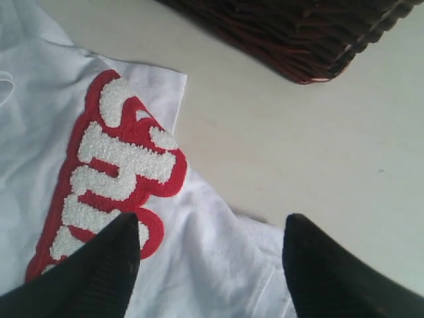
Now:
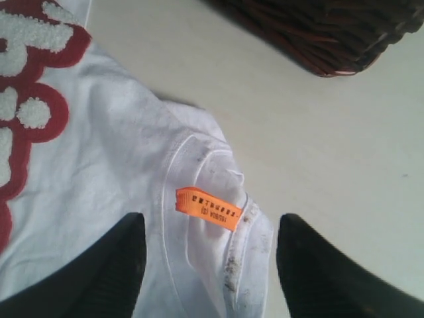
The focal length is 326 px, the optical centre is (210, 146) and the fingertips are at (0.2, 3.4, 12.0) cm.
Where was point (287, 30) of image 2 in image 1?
[266, 44]
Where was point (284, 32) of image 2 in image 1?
[263, 46]
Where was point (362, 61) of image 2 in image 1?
[335, 68]
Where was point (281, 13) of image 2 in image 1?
[259, 30]
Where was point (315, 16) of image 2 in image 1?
[288, 32]
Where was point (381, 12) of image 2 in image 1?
[343, 26]
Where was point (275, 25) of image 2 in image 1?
[254, 40]
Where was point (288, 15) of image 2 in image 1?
[265, 31]
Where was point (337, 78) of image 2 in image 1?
[314, 85]
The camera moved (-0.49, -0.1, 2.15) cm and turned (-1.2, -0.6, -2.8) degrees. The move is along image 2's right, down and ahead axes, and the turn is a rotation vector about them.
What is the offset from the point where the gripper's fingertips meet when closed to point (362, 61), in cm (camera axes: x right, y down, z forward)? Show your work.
In image 1: (335, 68)
Lens distortion: small
With the camera's turn undone = (335, 68) rotated by (1.2, 0.6, 2.8) degrees = (343, 67)
Disparity in x = 343 - 362 = -19 px
Pixels from centre = 343 - 210 = 133 px
Depth = (focal length · move right - pixels from centre · move ahead) / disparity = (326 · (-0.49) - 133 · 2.15) / (-19) = (-159.74 - 285.95) / (-19) = -445.69 / (-19) = 23.5 cm
Right of the camera ≈ 10.8 cm
Down from the camera ≈ -6.1 cm
Offset = (right, down, depth) - fingertips = (10.8, -6.1, 23.5) - (0.2, 3.4, 12.0) = (10.6, -9.5, 11.5) cm
Is that point where the fingertips would close? no
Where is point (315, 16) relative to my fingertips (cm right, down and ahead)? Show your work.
In image 1: (288, 32)
Lens distortion: small
With the camera's turn undone = (288, 32) rotated by (1.2, 0.6, 2.8) degrees = (298, 28)
Disparity in x = 298 - 315 = -17 px
Pixels from centre = 298 - 210 = 88 px
Depth = (focal length · move right - pixels from centre · move ahead) / disparity = (326 · (-0.49) - 88 · 2.15) / (-17) = (-159.74 - 189.2) / (-17) = -348.94 / (-17) = 20.5 cm
Right of the camera = (x - centre x) · depth / focal length = (315 - 210) · 20.5 / 326 = 6.6 cm
Down from the camera = (y - centre y) · depth / focal length = (16 - 146) · 20.5 / 326 = -8.2 cm
Offset = (right, down, depth) - fingertips = (6.6, -8.2, 20.5) - (0.2, 3.4, 12.0) = (6.4, -11.6, 8.5) cm
Is that point where the fingertips would close? no
